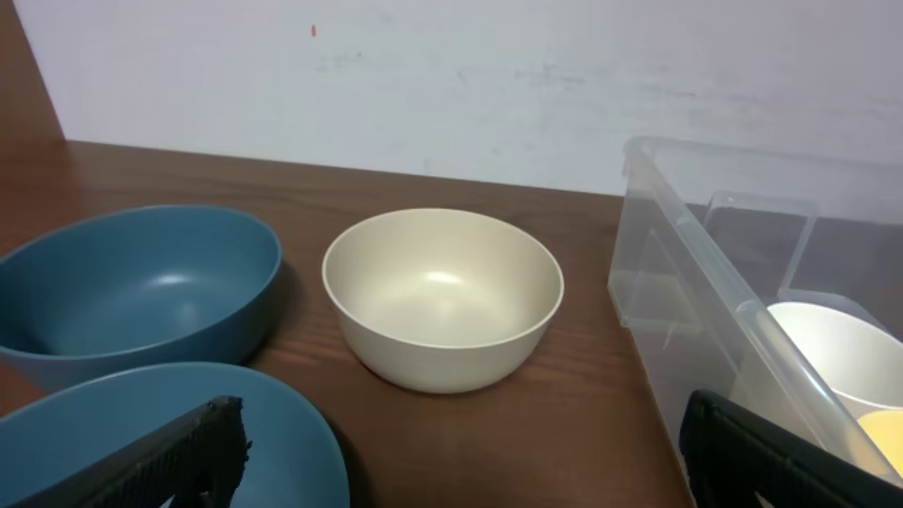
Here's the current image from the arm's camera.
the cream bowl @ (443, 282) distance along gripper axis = 268 millimetres
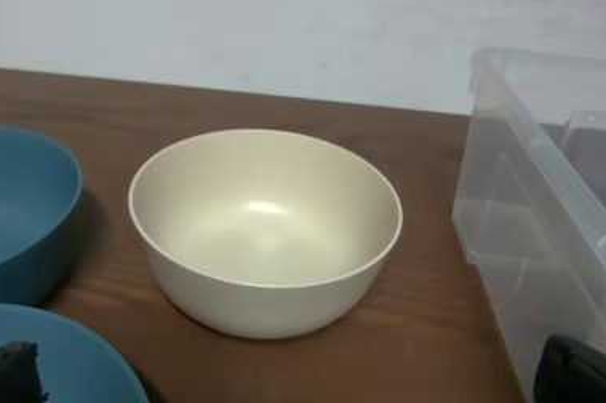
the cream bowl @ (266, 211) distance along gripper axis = 269 millimetres
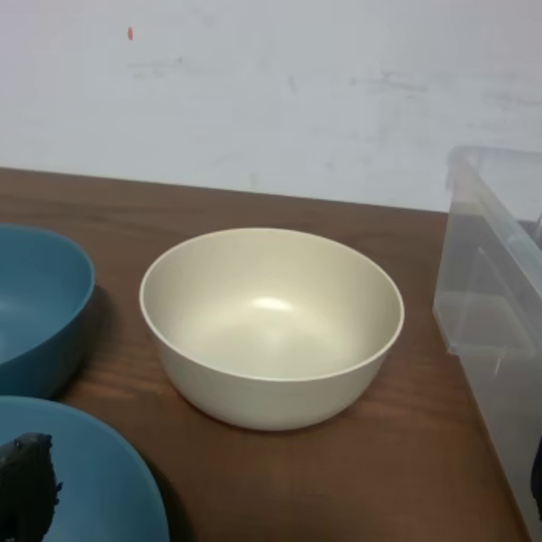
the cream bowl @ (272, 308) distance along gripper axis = 269 millimetres
